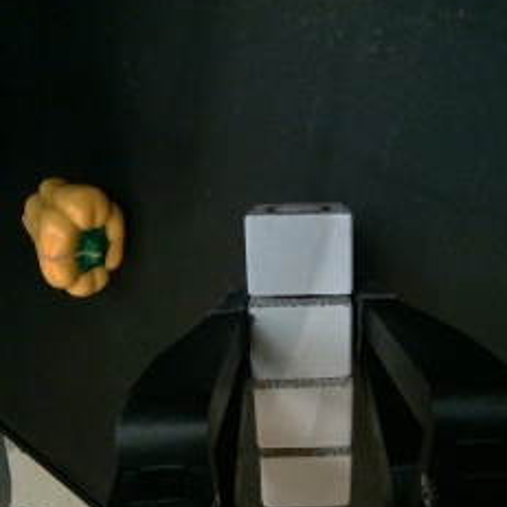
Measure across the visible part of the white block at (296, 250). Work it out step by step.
Actual size ≈ 3.4 cm
Edges: (246, 250), (350, 250)
Apparent size = 350 − 246 = 104 px
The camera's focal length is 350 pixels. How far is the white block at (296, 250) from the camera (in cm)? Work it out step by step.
Distance = focal length × actual size / apparent size = 350 × 3.4 / 104 = 11.4 cm
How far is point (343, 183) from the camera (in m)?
0.17
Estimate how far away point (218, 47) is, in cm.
18.2
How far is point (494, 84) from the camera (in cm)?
14.1
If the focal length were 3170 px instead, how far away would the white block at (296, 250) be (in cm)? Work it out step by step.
Distance = focal length × actual size / apparent size = 3170 × 3.4 / 104 = 103.6 cm
